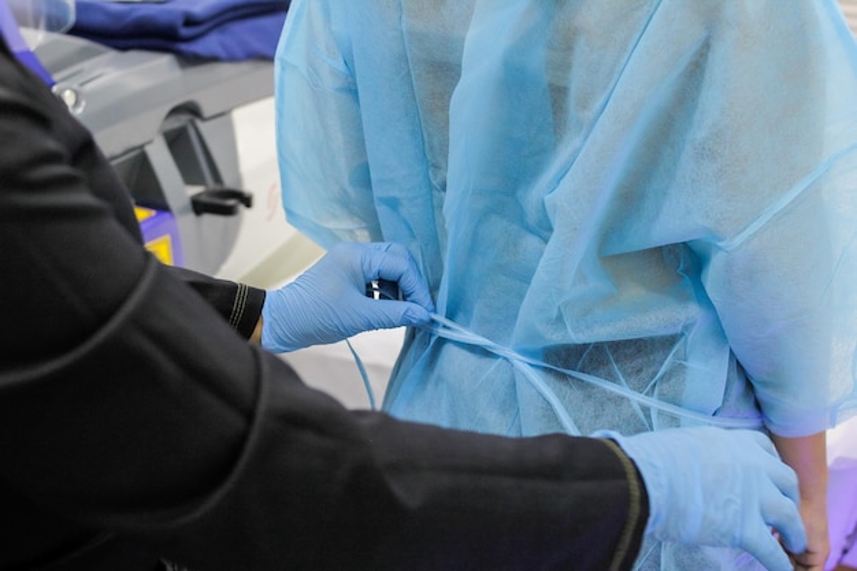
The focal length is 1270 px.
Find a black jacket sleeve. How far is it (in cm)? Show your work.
Position in the image: (226, 299)
Edge pixels: (170, 267), (258, 318)
Size in pixels = sqrt((258 - 170)**2 + (318 - 267)**2) = 102 px
Physical size ~ 10.2 cm
Distance from the camera = focal length * physical size / size in pixels = 1270 * 10.2 / 102 = 127.0 cm
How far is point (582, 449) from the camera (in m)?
0.939
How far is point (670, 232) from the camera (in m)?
1.025
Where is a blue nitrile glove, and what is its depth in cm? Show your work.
Position in the image: (344, 297)
Edge pixels: (263, 323), (419, 274)
Size in pixels = sqrt((419 - 263)**2 + (323 - 274)**2) = 164 px
Physical size ~ 16.2 cm
Distance from the camera = focal length * physical size / size in pixels = 1270 * 16.2 / 164 = 125.5 cm
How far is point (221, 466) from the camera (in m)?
0.849
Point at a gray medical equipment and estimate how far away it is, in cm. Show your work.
Position in the image: (164, 136)
Edge pixels: (60, 34), (236, 237)
Size in pixels = sqrt((236 - 60)**2 + (237 - 34)**2) = 269 px
Physical size ~ 36.8 cm
Distance from the camera = focal length * physical size / size in pixels = 1270 * 36.8 / 269 = 173.7 cm
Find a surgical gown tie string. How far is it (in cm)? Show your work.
Position in the image: (590, 379)
Edge pixels: (426, 327), (760, 426)
Size in pixels = sqrt((760 - 426)**2 + (426 - 327)**2) = 348 px
Physical size ~ 31.9 cm
Distance from the camera = focal length * physical size / size in pixels = 1270 * 31.9 / 348 = 116.4 cm
